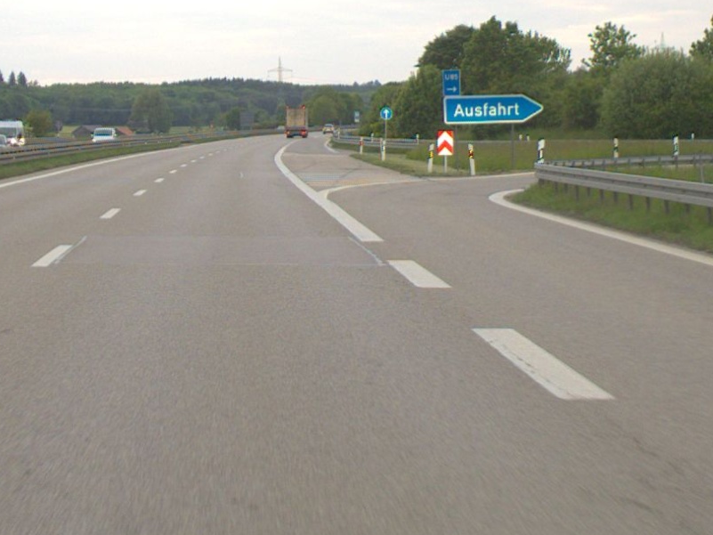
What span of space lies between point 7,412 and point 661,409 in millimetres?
3558

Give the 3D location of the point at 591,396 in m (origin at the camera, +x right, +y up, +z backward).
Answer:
(1.33, -0.73, -17.44)

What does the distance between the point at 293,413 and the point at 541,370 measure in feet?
11.0

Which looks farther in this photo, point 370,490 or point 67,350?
point 67,350

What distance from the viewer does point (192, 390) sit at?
58.2ft

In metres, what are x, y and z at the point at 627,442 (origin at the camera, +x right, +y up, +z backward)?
(1.32, -0.85, -14.93)

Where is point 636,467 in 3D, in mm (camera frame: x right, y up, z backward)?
(1265, -895, -13843)

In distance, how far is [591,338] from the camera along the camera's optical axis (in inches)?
873

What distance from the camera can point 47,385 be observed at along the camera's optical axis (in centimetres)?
1782

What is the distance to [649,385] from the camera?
18.3 m

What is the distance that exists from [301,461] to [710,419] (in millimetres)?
2949

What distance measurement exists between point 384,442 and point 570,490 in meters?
2.04

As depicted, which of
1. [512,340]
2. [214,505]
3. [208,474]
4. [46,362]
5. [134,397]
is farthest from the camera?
[512,340]

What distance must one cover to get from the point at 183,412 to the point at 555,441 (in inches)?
94.3

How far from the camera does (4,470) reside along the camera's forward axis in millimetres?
13471

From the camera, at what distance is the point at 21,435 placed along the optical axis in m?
15.0

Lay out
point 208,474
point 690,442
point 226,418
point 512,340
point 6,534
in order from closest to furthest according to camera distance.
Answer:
point 6,534 < point 208,474 < point 690,442 < point 226,418 < point 512,340

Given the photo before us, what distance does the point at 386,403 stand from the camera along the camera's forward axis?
1695 cm

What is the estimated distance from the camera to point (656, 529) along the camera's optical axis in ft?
38.4

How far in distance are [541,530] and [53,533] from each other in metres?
1.86

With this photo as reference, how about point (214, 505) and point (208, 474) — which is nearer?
point (214, 505)

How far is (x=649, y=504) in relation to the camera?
41.0 ft

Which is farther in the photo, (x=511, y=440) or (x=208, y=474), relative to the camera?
(x=511, y=440)
